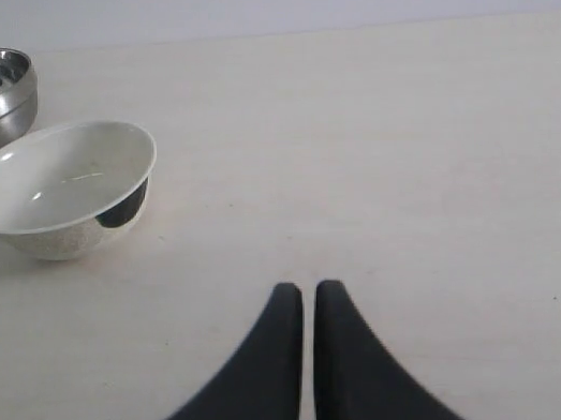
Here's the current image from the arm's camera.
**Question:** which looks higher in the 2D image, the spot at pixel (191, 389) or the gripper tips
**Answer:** the gripper tips

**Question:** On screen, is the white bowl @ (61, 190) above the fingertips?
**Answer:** yes

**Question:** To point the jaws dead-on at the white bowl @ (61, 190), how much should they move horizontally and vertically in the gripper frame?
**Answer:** left: 18.8 centimeters and down: 7.9 centimeters

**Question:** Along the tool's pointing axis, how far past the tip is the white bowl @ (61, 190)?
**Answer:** 28.3 centimeters

